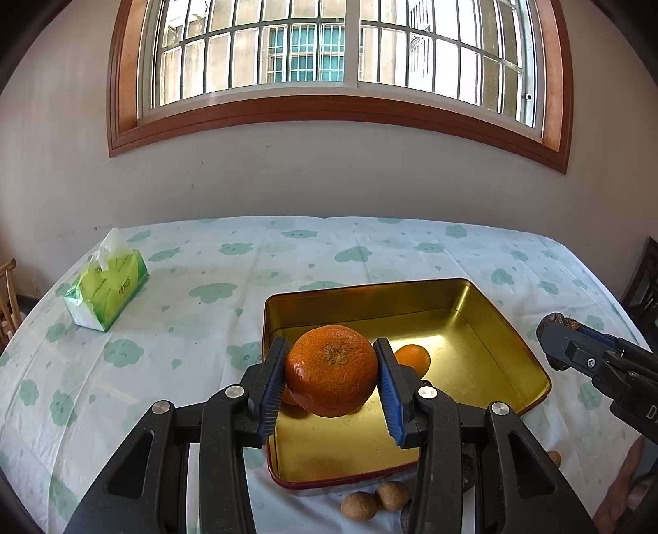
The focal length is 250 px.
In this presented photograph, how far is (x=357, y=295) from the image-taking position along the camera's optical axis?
26.5cm

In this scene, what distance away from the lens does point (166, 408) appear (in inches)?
2.48

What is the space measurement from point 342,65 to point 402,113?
244mm

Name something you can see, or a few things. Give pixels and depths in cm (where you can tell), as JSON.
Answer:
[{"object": "gold metal tin", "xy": [473, 329], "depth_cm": 27.1}, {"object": "green tissue pack", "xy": [109, 290]}]

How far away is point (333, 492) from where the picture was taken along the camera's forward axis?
0.134 meters

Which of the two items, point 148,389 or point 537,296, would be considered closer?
point 148,389

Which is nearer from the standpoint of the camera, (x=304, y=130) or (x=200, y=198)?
(x=304, y=130)

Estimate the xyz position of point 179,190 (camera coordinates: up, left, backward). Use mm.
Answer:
(255, 439, -611)

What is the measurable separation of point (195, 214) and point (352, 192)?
0.457 metres

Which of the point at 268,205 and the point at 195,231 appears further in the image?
the point at 268,205

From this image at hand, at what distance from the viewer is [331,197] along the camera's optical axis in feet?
2.110

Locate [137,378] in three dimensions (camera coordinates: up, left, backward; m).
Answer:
(-0.106, 0.203, -0.194)

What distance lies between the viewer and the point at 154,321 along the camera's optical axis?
0.266 meters

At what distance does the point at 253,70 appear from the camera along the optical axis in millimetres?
602

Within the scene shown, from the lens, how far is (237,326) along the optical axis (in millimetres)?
273

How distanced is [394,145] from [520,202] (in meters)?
0.476

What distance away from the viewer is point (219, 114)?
19.67 inches

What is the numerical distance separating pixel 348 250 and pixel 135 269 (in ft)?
1.157
